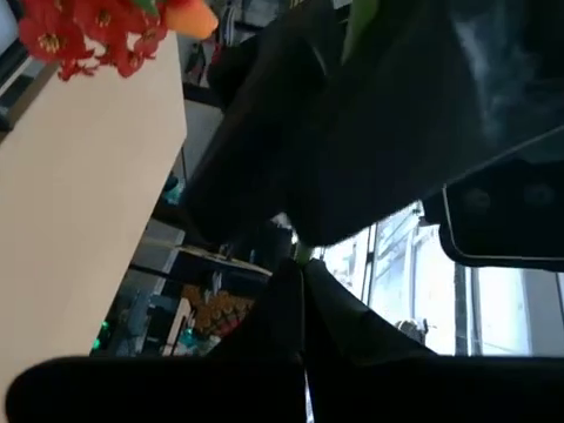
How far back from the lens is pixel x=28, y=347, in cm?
75.8 cm or so.
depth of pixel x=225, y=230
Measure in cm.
7.9 cm.
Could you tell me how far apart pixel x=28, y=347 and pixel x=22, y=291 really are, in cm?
14.9 cm
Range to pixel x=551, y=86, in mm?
I'd say 77 mm.
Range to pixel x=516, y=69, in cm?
The camera is 7.0 cm from pixel x=516, y=69.
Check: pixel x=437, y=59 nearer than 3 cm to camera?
Nope
